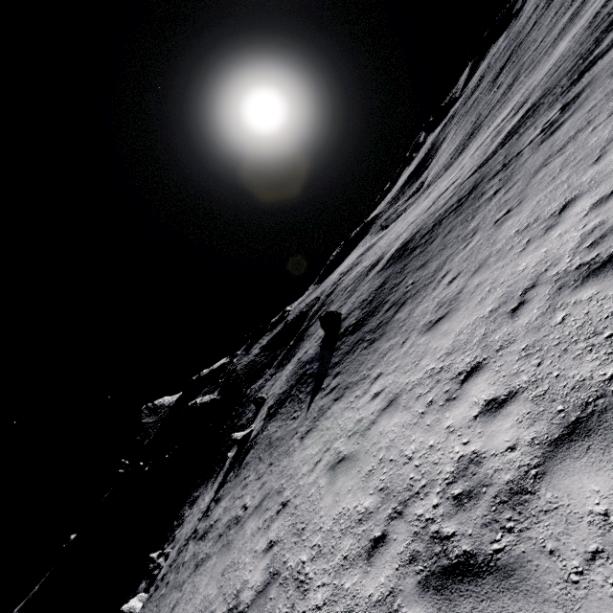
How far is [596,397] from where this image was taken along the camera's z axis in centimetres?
282

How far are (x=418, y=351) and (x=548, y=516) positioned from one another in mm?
5213

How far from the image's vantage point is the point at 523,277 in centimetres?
561

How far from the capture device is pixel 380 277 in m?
18.1

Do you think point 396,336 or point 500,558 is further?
point 396,336

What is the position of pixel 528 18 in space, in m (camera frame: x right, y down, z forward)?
(28.98, -37.62, 40.06)

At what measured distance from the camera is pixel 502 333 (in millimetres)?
4945

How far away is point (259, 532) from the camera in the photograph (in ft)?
25.8

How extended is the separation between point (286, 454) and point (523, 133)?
54.9ft

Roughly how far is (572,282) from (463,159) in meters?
26.1

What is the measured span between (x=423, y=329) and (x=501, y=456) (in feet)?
17.4

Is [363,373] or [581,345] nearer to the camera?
[581,345]

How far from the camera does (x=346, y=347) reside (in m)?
14.6

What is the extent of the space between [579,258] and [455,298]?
3.35 m

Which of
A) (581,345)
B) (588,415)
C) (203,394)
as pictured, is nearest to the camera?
(588,415)

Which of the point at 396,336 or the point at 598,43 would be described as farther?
the point at 598,43

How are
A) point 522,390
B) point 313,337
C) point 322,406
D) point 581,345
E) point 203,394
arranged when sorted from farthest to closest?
point 203,394 → point 313,337 → point 322,406 → point 522,390 → point 581,345

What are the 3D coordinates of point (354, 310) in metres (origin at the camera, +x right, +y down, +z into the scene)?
(2.83, 0.25, 17.95)

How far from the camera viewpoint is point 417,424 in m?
5.14

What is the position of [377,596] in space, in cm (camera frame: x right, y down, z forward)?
(77, 314, 332)

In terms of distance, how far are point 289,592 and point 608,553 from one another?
459 cm

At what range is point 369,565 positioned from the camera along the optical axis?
3752 millimetres

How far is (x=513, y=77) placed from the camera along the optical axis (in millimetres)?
27766
